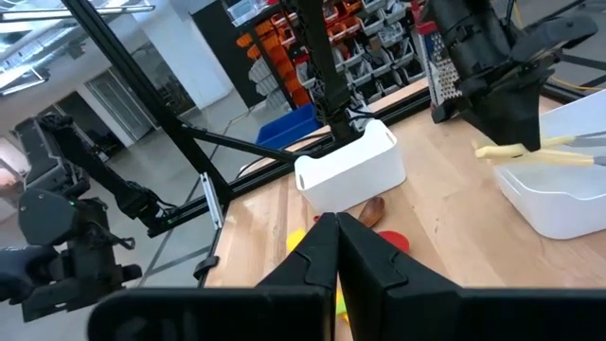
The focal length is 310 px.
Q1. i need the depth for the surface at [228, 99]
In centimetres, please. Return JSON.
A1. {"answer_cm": 513}

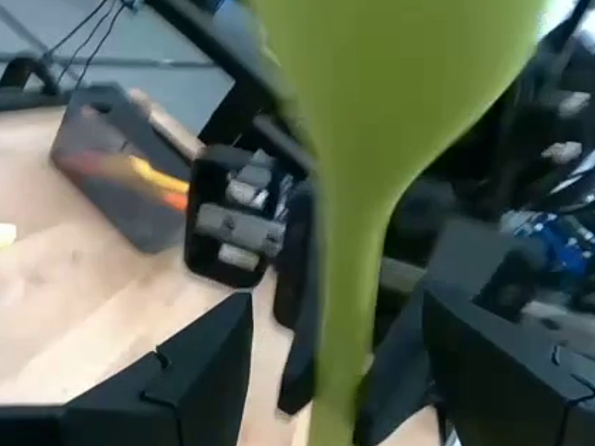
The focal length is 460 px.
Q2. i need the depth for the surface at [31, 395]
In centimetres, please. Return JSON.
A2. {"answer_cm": 32}

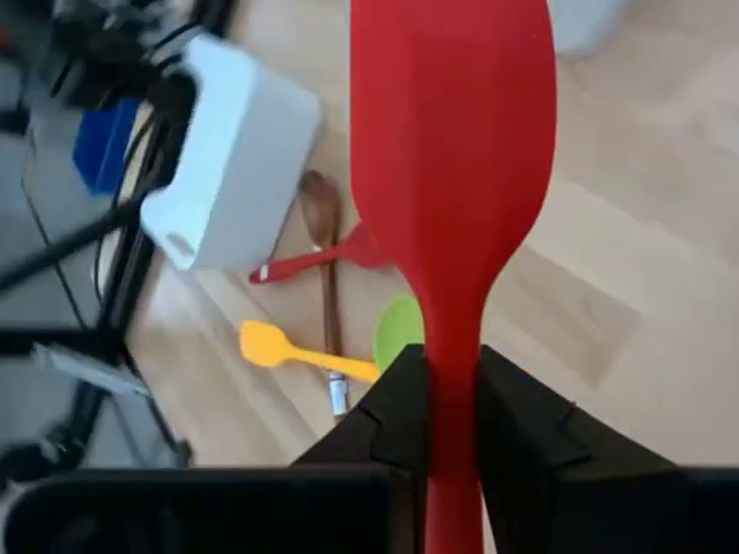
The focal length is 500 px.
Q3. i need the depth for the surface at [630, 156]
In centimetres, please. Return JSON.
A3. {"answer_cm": 28}

